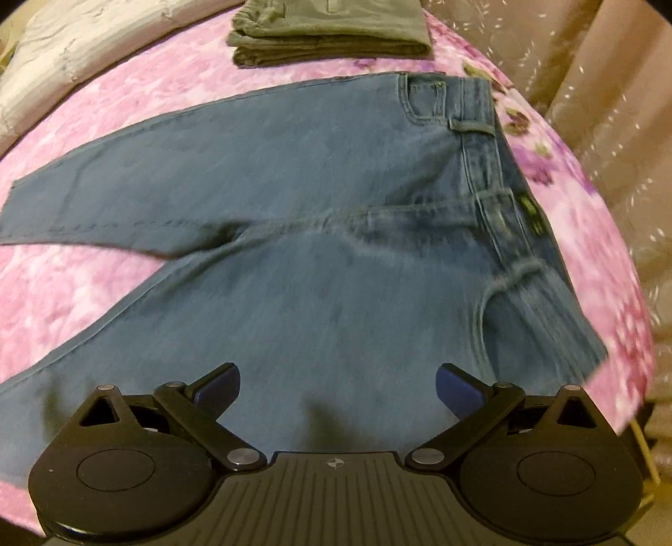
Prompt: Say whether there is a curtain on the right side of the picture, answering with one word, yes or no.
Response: Yes

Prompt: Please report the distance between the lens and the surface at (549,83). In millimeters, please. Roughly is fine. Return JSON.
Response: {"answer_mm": 646}

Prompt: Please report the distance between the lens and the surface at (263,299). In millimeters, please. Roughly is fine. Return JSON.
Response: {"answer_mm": 248}

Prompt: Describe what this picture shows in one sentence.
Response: A pair of blue jeans lies spread out on a pink floral surface in front of a black two-fingered gripper, with a folded olive-green garment beyond it and a tan patterned curtain on the right.

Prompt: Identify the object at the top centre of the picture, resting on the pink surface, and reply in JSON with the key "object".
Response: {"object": "folded olive-green garment"}

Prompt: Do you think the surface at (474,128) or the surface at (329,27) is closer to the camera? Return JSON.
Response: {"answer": "surface at (474,128)"}

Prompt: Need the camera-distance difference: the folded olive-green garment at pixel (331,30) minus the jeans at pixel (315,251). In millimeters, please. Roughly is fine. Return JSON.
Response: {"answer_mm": 65}

